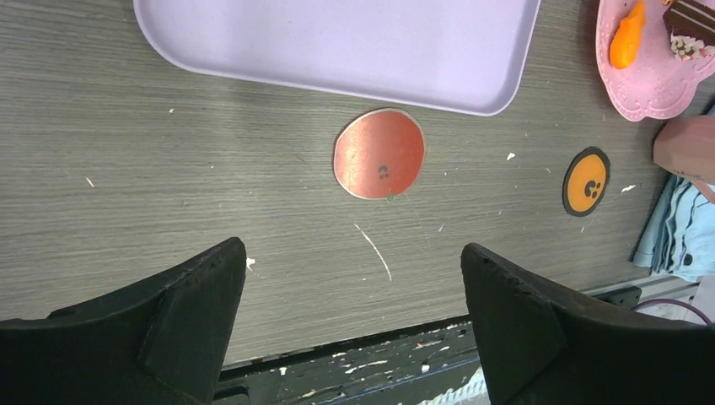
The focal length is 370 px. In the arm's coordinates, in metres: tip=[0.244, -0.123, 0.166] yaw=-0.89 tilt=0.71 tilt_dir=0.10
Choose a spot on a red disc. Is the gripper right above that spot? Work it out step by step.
Red disc: pixel (380, 141)
Spot straight below the gripper: (269, 175)
Offset right in the picture ≈ 0.094 m
Offset up in the picture ≈ 0.021 m
Picture right, in the arm's axes = (cos(yaw), sin(yaw)) = (cos(-0.89), sin(-0.89)) = (0.629, -0.777)
Picture up, in the arm's axes = (-sin(yaw), cos(yaw)) = (0.777, 0.629)
Move = offset right × picture right + offset up × picture up = 0.094 × (0.629, -0.777) + 0.021 × (0.777, 0.629) = (0.075, -0.060) m
Target = tip + move = (0.244, -0.123) + (0.075, -0.060) = (0.319, -0.183) m
Length of the move = √(0.075² + (-0.060)²) = 0.096 m
Lined up (within 0.02 m)? 0.096 ≥ 0.02, so no
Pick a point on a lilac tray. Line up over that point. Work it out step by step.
Lilac tray: pixel (421, 52)
Spot straight below the gripper: (269, 175)
Offset right in the picture ≈ 0.127 m
Offset up in the picture ≈ 0.094 m
Picture right, in the arm's axes = (cos(yaw), sin(yaw)) = (cos(-0.89), sin(-0.89)) = (0.629, -0.777)
Picture up, in the arm's axes = (-sin(yaw), cos(yaw)) = (0.777, 0.629)
Move = offset right × picture right + offset up × picture up = 0.127 × (0.629, -0.777) + 0.094 × (0.777, 0.629) = (0.153, -0.040) m
Target = tip + move = (0.244, -0.123) + (0.153, -0.040) = (0.397, -0.163) m
Length of the move = √(0.153² + (-0.040)²) = 0.158 m
Lined up before moving (within 0.02 m)? 0.158 ≥ 0.02, so no
